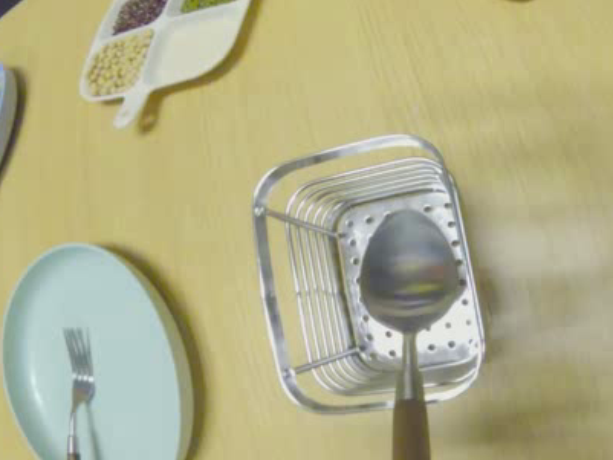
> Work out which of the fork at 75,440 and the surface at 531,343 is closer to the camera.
The surface at 531,343
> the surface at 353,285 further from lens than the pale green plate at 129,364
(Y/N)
N
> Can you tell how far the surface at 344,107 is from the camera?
About 29.4 cm
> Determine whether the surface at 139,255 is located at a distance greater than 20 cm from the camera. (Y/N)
Y
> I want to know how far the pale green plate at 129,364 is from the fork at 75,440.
About 9.0 cm
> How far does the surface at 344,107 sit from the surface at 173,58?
About 15.5 cm
